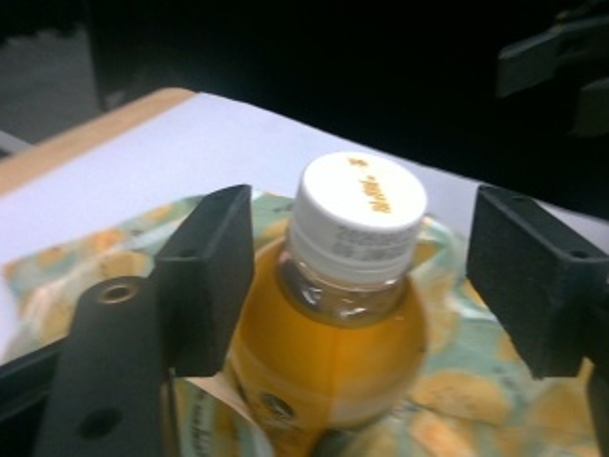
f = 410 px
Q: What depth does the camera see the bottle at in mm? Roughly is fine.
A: Approx. 102 millimetres.
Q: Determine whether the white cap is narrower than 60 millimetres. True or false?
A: True.
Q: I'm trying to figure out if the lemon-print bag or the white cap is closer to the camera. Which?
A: The white cap.
